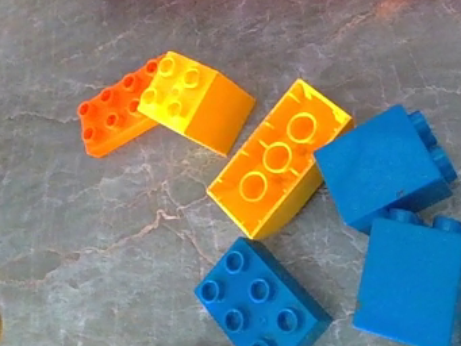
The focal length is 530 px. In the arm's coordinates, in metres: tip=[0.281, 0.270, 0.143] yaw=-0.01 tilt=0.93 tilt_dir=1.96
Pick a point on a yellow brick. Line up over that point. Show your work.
Yellow brick: at (276, 158)
Where the gripper would land: (402, 325)
Offset right in the picture ≈ -0.050 m
Offset up in the picture ≈ 0.068 m
Picture right, in the arm's axes = (cos(yaw), sin(yaw)) = (cos(-0.01), sin(-0.01)) = (1.000, -0.010)
Picture up, in the arm's axes = (-sin(yaw), cos(yaw)) = (0.010, 1.000)
Move = offset right · picture right + offset up · picture up = -0.050 · (1.000, -0.010) + 0.068 · (0.010, 1.000) = (-0.049, 0.069) m
Target = tip + move = (0.281, 0.270) + (-0.049, 0.069) = (0.232, 0.339) m
Length of the move = √((-0.049)² + 0.069²) = 0.085 m
Lined up already (within 0.02 m)? 0.085 ≥ 0.02, so no
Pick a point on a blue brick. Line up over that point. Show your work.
Blue brick: at (260, 308)
Where the gripper would land: (402, 325)
Offset right in the picture ≈ -0.058 m
Offset up in the picture ≈ 0.006 m
Picture right, in the arm's axes = (cos(yaw), sin(yaw)) = (cos(-0.01), sin(-0.01)) = (1.000, -0.010)
Picture up, in the arm's axes = (-sin(yaw), cos(yaw)) = (0.010, 1.000)
Move = offset right · picture right + offset up · picture up = -0.058 · (1.000, -0.010) + 0.006 · (0.010, 1.000) = (-0.058, 0.007) m
Target = tip + move = (0.281, 0.270) + (-0.058, 0.007) = (0.223, 0.277) m
Length of the move = √((-0.058)² + 0.007²) = 0.058 m
Lined up already (within 0.02 m)? 0.058 ≥ 0.02, so no
